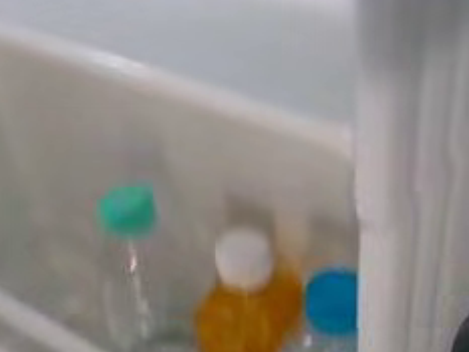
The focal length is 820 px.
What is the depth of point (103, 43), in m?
0.33
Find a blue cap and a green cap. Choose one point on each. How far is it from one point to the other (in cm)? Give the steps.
Blue cap: pixel (331, 302), depth ~ 36.8 cm
Green cap: pixel (127, 210), depth ~ 43.5 cm
Gap in the image plane ~ 10.5 cm
Depth gap = 43.5 - 36.8 = 6.7 cm
Total distance = sqrt(gap in the image plane**2 + depth gap**2) = sqrt(10.5**2 + 6.7**2) = 12.5 cm
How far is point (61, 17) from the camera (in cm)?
34.9
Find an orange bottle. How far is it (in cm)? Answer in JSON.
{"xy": [238, 346], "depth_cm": 44.5}
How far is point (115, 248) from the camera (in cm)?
46.7
